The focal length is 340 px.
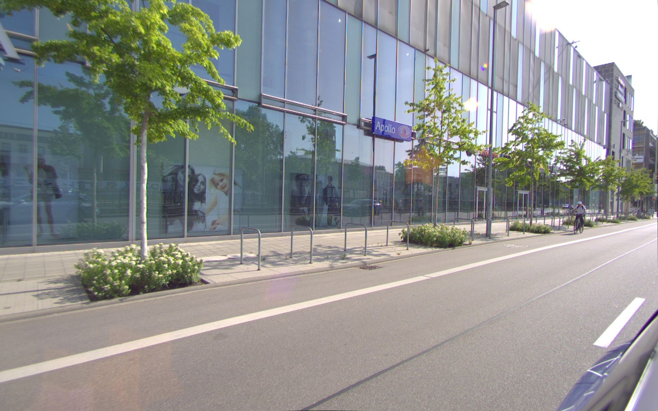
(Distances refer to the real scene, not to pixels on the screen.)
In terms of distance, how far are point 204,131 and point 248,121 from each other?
5.34 meters

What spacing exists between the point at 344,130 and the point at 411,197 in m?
5.49

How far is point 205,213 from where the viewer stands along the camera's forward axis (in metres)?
11.9

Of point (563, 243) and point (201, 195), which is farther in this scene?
point (563, 243)

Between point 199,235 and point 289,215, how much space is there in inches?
644

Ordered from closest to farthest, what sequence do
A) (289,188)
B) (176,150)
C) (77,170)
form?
1. (77,170)
2. (176,150)
3. (289,188)

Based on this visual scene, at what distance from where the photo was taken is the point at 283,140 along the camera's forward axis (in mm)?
12437

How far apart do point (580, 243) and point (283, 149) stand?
465 inches

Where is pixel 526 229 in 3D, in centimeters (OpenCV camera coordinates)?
(1044, 141, 1754)

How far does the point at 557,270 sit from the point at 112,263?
9.05m

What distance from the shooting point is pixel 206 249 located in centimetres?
949

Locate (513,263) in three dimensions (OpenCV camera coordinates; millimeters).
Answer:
(4837, 1517, 8692)

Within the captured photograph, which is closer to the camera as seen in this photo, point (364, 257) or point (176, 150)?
point (364, 257)

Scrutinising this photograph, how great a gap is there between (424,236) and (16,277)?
10930 mm

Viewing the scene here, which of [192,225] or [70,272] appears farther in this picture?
[192,225]

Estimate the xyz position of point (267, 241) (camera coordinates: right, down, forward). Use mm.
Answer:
(-1859, 1259, 11062)

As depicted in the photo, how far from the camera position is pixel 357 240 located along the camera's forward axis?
12.2 m

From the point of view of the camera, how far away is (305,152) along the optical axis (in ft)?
60.7

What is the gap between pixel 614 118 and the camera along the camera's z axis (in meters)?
47.6

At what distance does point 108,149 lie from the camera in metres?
10.8

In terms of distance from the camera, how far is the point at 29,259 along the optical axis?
7.38m

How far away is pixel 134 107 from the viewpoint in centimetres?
648

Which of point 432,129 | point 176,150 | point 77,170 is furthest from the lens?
point 432,129
